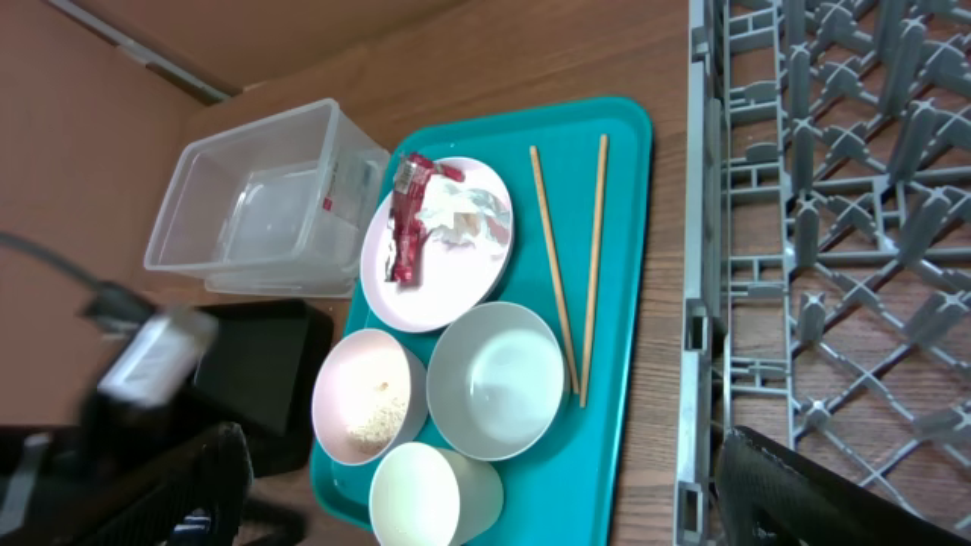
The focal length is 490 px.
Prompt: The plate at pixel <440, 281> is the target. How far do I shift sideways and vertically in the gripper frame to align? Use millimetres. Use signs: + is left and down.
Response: [43, 142]

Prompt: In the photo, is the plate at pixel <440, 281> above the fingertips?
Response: yes

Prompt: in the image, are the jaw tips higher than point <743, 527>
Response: yes

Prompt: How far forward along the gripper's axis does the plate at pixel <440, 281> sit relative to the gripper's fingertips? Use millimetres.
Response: 370

